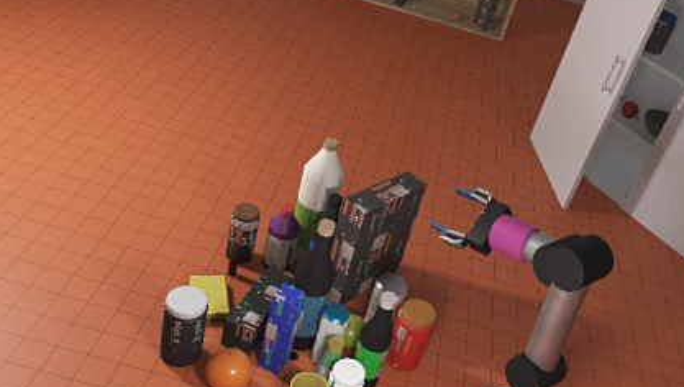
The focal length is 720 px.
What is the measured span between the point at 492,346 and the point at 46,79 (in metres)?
1.420

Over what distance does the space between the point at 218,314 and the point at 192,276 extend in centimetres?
11.6

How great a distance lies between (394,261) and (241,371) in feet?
1.585

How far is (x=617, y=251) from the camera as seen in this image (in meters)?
1.988

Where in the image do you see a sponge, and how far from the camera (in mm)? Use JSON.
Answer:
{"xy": [215, 295], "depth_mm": 1523}

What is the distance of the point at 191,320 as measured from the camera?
4.333 feet

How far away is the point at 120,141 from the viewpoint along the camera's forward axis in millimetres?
1925

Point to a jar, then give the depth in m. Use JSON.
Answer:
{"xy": [182, 327], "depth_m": 1.323}

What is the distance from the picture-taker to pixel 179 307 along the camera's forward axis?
131.7cm

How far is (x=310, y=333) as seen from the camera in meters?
1.457

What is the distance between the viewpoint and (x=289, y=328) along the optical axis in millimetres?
1345

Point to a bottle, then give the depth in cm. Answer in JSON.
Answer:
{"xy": [317, 192], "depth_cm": 157.4}

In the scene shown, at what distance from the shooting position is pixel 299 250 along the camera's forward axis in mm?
1674

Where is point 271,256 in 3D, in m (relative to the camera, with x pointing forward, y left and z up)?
(1.624, 0.152, -0.141)

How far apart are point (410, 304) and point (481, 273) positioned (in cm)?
41.1

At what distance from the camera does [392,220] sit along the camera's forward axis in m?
1.549

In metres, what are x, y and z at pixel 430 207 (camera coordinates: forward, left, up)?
(1.974, -0.246, -0.040)
